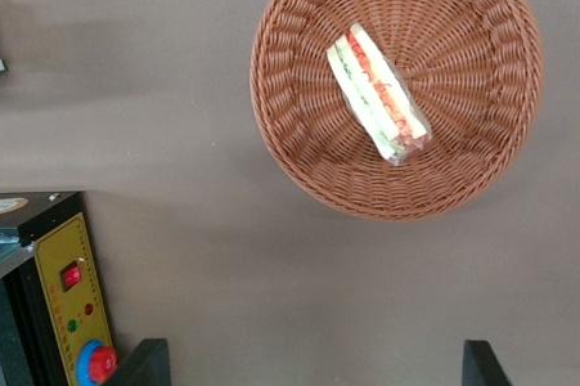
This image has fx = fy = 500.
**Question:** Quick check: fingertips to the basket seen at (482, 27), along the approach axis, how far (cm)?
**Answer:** 38.8 cm

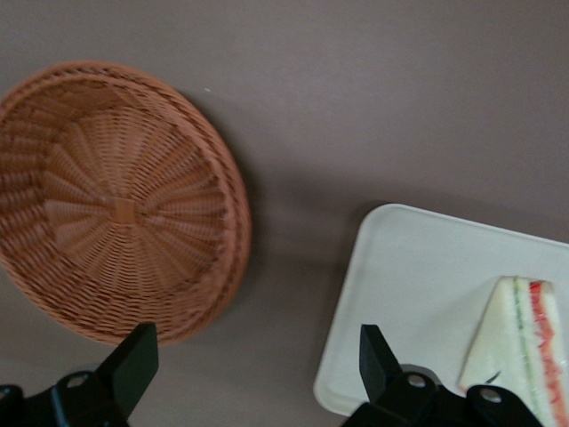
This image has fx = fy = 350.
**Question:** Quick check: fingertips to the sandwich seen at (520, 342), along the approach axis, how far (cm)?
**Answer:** 14.0 cm

